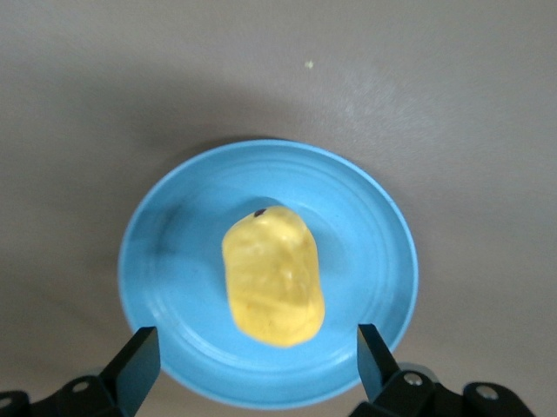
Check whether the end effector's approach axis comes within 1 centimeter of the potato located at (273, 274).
nope

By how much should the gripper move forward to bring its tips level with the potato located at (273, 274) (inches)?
1.2 inches

